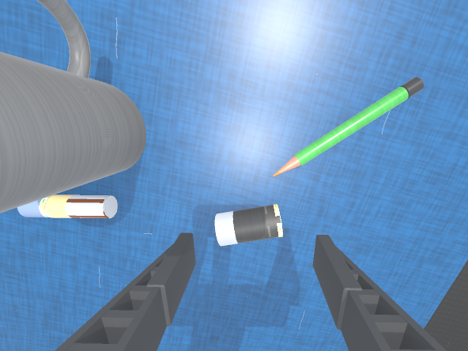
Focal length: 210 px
- Left of the end effector or right of it, where's the mug?
A. left
B. right
- A. left
- lateral/vertical alignment correction for the battery located at (71, 206)
A. 5.5 inches to the left; 0.1 inches up
B. 5.5 inches to the right; 0.1 inches up
- A. 5.5 inches to the left; 0.1 inches up
- How far past the fingertips, in the pointing direction, is the pen?
A. 1.4 inches
B. 2.5 inches
- B. 2.5 inches
- need to line the fingers up with the spot at (277, 270), which way, left or right?
A. left
B. right
- B. right
- relative position of the spot at (66, 74) wrt fingertips in gripper coords
A. 3.9 inches to the left; 3.4 inches up; 1.0 inches forward
B. 3.9 inches to the right; 3.4 inches up; 1.0 inches forward
C. 3.9 inches to the left; 3.4 inches down; 1.0 inches forward
D. 3.9 inches to the right; 3.4 inches down; 1.0 inches forward
- A. 3.9 inches to the left; 3.4 inches up; 1.0 inches forward
- Please tell me the depth of the spot at (277, 270) as seen from the camera.
A. 7.8 inches
B. 4.0 inches
C. 15.1 inches
D. 2.1 inches
- A. 7.8 inches
- What left/right and up/down correction puts the spot at (236, 138) dead ahead of the jaws?
A. 0.6 inches to the left; 2.0 inches down
B. 0.6 inches to the left; 2.0 inches up
- B. 0.6 inches to the left; 2.0 inches up
- how far from the battery located at (248, 225) are the gripper tips right now
A. 1.8 inches
B. 1.1 inches
- A. 1.8 inches
